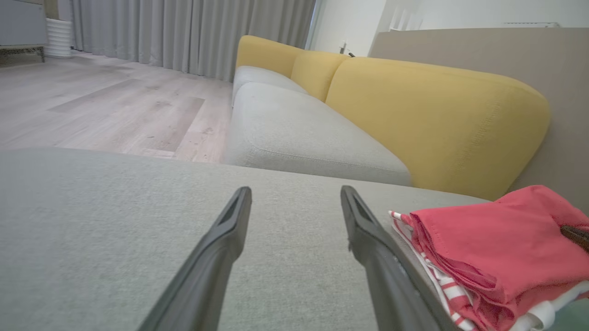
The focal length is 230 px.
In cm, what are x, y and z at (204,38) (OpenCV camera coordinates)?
(-121.6, -184.0, 297.9)

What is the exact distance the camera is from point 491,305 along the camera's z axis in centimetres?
19.5

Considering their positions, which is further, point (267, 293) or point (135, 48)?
point (135, 48)

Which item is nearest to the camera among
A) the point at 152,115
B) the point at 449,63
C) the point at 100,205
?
the point at 100,205

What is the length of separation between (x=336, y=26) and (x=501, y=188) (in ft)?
7.479

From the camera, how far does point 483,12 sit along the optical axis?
115.2cm

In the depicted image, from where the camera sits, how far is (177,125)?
1.405 metres

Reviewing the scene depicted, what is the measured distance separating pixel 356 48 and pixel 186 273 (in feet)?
7.216

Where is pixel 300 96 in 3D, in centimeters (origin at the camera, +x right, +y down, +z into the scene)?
(3.6, -44.5, 127.4)

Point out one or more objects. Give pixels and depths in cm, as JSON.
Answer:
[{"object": "grey seat", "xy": [298, 133], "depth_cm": 65.6}, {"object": "pale wooden floor", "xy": [92, 105], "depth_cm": 133.9}, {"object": "garment", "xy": [496, 243], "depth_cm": 23.0}]

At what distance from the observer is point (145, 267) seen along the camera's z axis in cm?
17.1

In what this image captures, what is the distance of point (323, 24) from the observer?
2.701 metres

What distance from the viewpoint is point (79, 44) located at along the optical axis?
2.688 m

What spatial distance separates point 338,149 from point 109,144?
41.34 inches

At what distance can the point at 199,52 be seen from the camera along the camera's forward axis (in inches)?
119.76

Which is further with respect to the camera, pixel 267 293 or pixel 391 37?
pixel 391 37

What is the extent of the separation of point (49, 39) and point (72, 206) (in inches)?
122.22

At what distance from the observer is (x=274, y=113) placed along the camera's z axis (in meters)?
0.791
